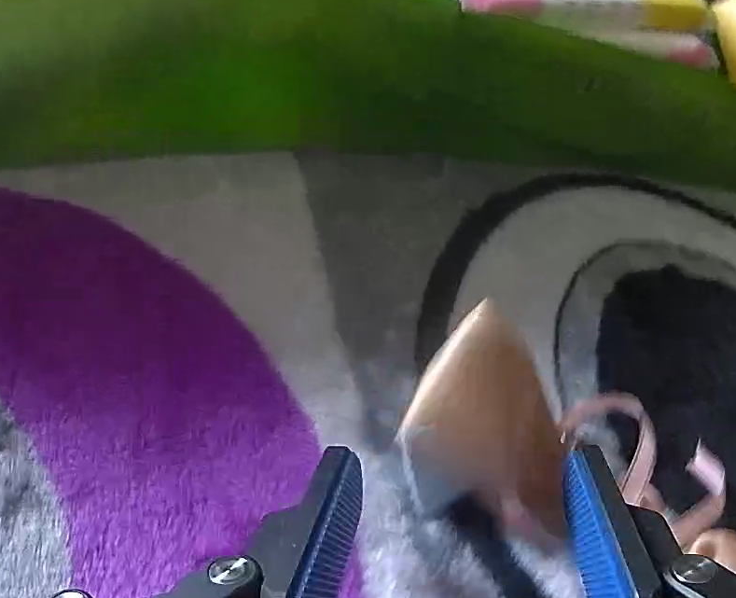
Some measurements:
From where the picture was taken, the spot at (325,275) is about 18cm away.
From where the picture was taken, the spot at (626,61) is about 21cm away.
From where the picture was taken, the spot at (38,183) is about 19cm away.
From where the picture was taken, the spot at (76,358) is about 15cm away.
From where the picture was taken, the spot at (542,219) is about 23cm away.
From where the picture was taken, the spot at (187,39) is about 17cm away.
